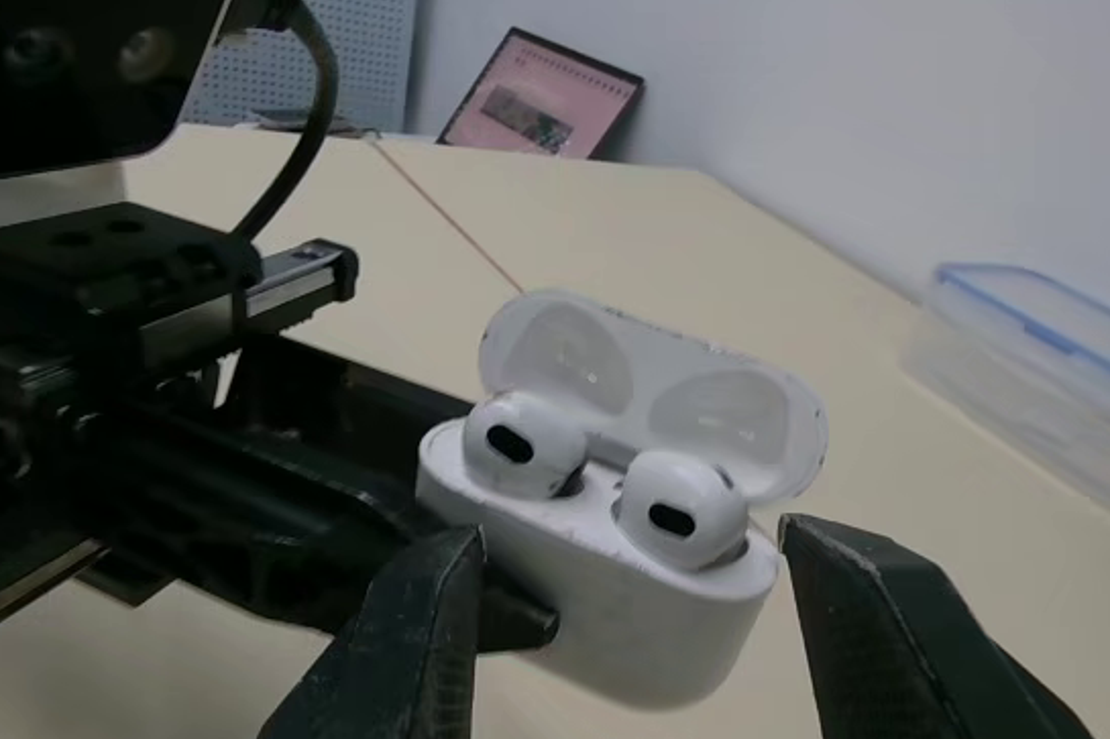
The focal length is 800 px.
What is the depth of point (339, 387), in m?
0.147
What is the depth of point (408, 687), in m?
0.066
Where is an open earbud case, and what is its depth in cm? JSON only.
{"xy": [618, 585], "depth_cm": 10.6}
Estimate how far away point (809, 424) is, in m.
0.102
